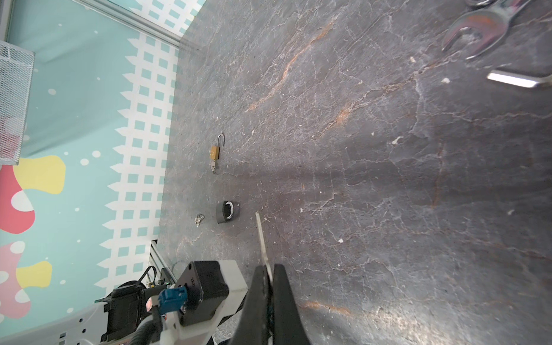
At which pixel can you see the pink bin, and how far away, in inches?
There isn't a pink bin in this view.

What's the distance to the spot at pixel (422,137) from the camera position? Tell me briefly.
Roughly 5.9 in.

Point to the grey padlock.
(227,211)

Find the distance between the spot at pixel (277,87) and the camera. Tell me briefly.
Estimated at 10.9 in.

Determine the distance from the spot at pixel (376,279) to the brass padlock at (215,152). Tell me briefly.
12.7 in or so.

